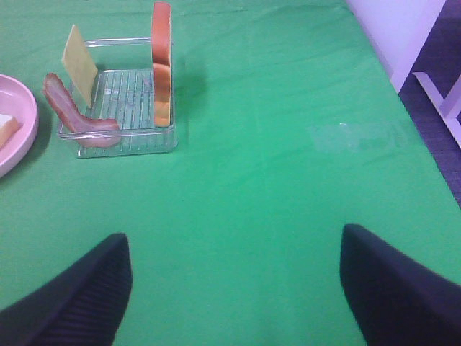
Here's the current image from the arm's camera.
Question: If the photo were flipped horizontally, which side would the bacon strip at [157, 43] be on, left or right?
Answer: right

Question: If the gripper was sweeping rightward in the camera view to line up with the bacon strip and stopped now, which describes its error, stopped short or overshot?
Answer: overshot

